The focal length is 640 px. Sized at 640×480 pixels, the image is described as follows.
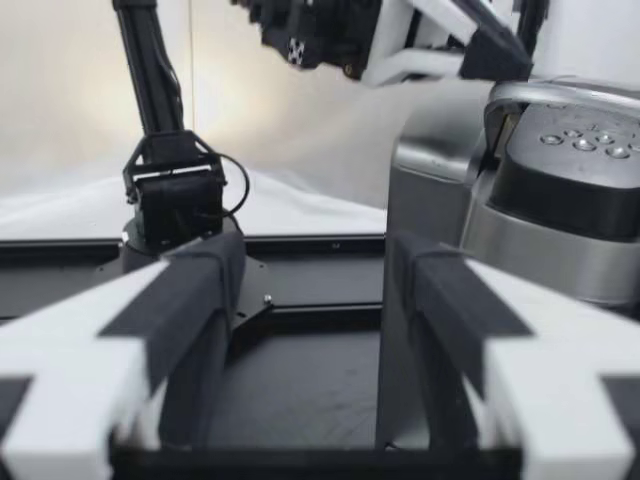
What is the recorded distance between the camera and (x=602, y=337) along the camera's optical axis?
0.07 meters

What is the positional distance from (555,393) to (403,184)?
0.36 meters

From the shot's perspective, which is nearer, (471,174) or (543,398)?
(543,398)

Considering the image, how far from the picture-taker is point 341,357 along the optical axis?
2.227ft

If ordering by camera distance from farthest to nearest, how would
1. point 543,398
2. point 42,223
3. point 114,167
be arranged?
point 114,167
point 42,223
point 543,398

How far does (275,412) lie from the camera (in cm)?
60.0

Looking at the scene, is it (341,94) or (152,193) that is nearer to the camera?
(152,193)

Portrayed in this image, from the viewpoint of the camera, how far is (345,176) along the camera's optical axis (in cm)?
105.0

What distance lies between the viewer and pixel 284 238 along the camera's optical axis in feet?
2.86

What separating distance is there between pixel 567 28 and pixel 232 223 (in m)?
0.54

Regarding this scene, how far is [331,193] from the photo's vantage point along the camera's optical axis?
3.508 feet

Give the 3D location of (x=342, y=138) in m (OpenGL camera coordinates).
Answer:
(0.041, 0.177, -1.023)

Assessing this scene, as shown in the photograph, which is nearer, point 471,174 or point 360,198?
point 471,174

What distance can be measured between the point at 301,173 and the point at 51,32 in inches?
16.91

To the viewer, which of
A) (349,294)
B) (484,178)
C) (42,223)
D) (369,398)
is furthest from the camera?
(42,223)

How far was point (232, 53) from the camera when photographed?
39.26 inches

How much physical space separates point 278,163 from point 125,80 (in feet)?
0.91

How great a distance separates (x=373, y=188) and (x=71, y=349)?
0.98 m

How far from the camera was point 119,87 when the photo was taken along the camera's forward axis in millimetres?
955

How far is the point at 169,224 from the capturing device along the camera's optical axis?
660 millimetres

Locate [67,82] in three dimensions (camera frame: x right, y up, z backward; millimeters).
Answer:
(-365, 244, -930)

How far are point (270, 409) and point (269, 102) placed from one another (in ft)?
1.89

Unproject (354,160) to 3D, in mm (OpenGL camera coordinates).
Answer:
(61, 144, -1033)
